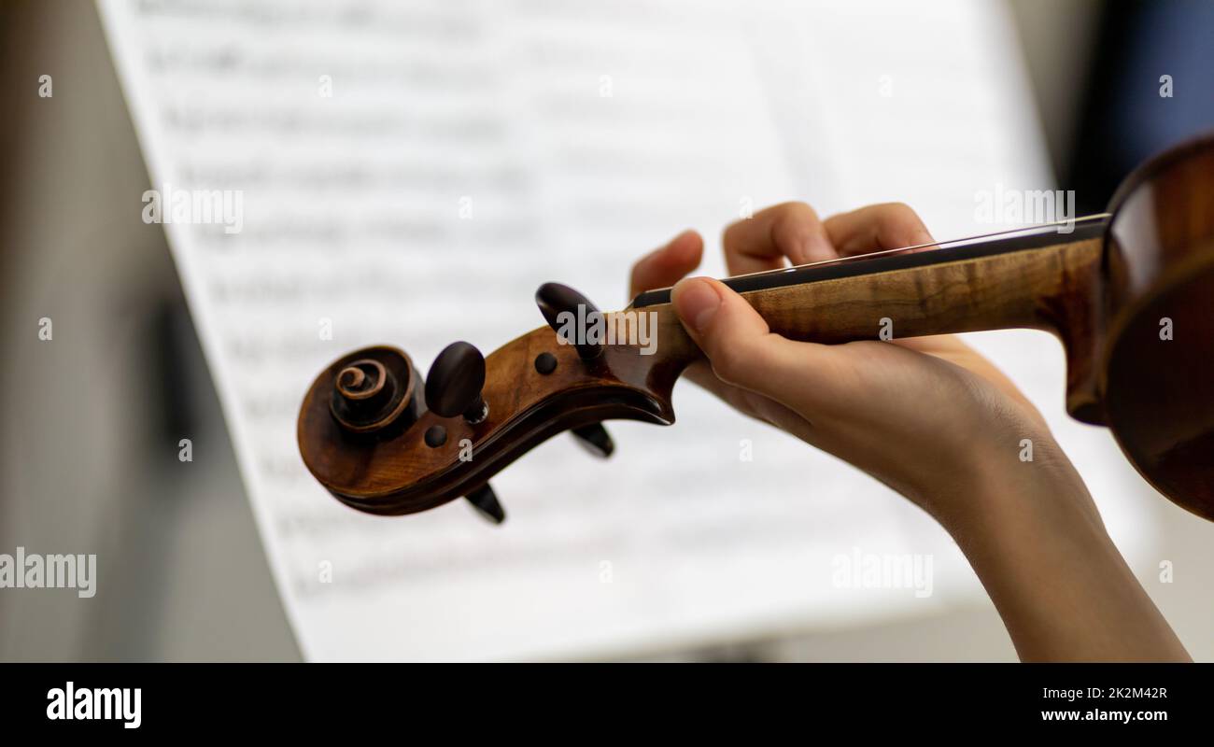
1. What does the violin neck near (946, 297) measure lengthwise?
12.2 cm.
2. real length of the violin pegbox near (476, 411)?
11.9 cm.
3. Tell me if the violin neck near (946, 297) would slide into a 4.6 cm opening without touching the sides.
Yep.
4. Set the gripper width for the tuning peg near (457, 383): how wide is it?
1.9 cm.
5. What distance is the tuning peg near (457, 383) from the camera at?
21.7 cm.
